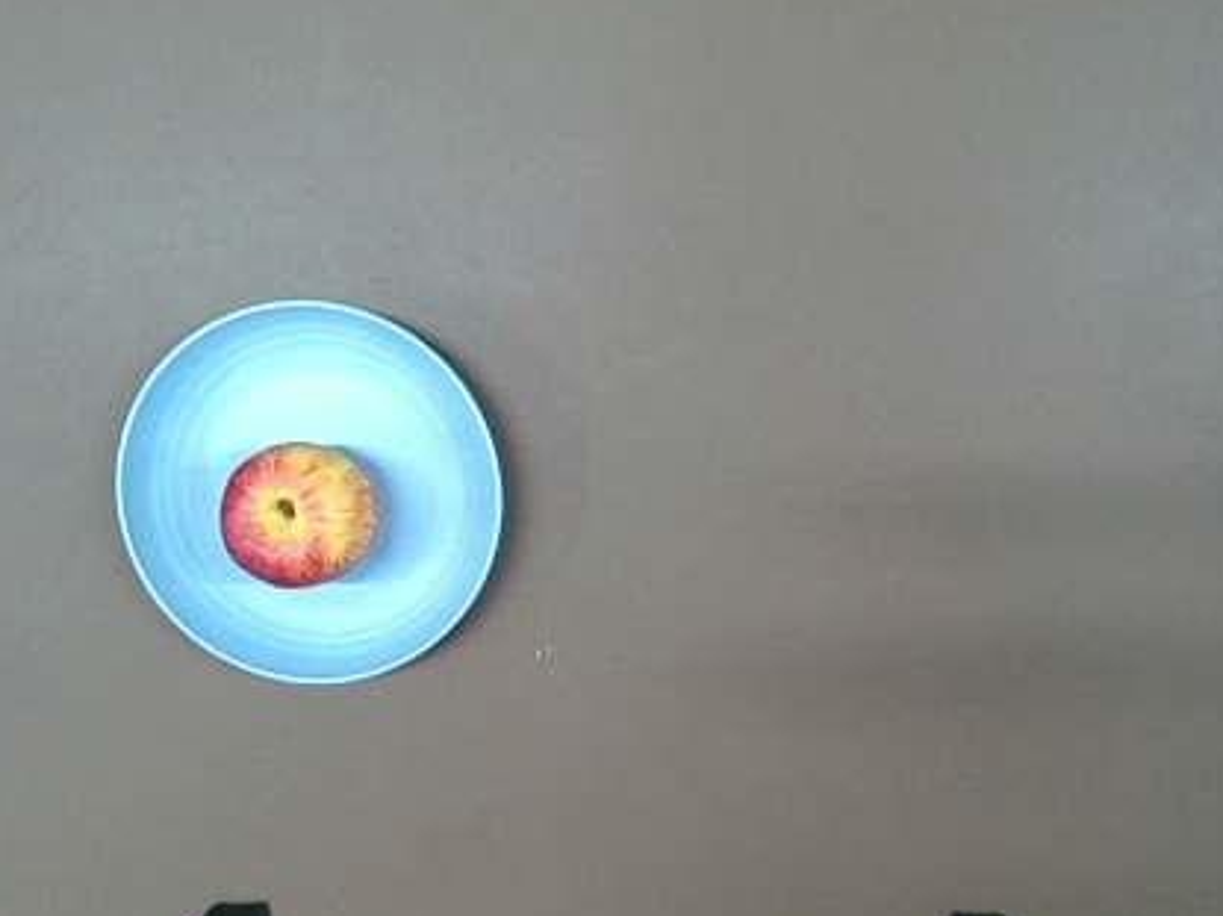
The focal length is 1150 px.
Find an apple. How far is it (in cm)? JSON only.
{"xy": [299, 502], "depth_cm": 54.9}
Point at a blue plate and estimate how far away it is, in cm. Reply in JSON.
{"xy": [325, 372], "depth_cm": 59.5}
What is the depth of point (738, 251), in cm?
59.6
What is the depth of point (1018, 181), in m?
0.593
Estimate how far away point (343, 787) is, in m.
0.638
